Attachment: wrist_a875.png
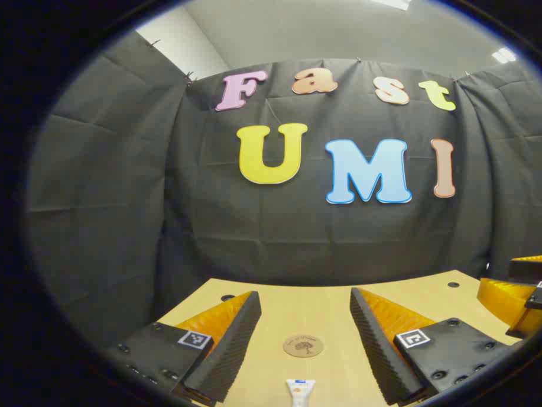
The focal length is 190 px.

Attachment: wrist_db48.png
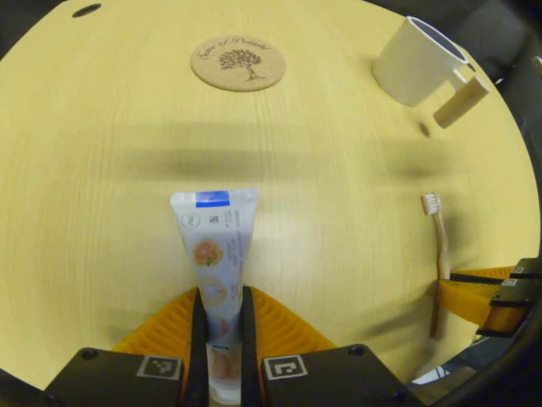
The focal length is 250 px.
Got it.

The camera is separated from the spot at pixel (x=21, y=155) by 5.1 inches.
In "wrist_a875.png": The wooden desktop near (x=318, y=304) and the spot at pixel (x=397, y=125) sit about 31.0 inches from each other.
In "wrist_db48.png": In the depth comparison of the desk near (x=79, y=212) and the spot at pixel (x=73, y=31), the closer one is the desk near (x=79, y=212).
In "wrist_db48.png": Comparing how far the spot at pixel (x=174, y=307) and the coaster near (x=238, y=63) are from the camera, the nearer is the spot at pixel (x=174, y=307).
